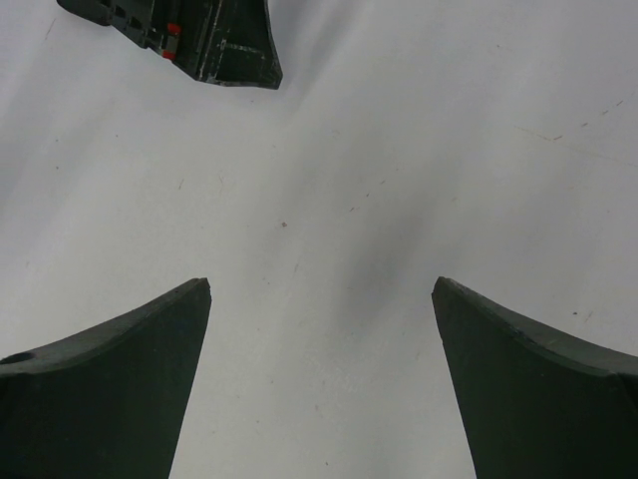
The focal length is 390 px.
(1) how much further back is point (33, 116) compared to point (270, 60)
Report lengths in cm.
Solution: 12.3 centimetres
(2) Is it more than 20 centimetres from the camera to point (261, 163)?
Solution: yes
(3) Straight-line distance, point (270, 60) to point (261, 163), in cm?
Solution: 8.6 centimetres
